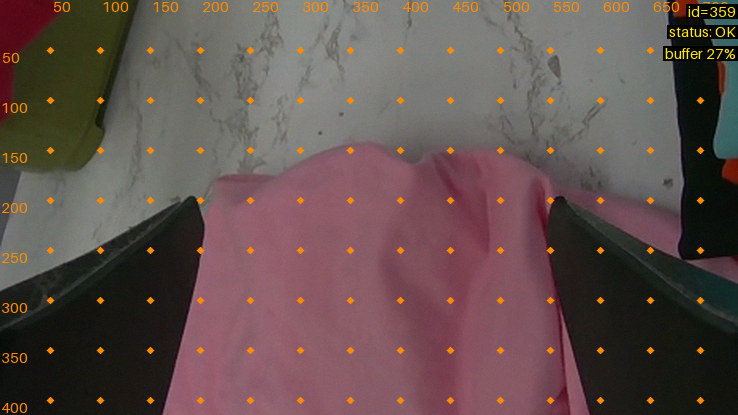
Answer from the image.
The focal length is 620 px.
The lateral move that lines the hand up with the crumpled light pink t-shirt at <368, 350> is 0.4 centimetres left.
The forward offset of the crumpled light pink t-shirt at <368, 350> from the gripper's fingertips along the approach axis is 4.4 centimetres.
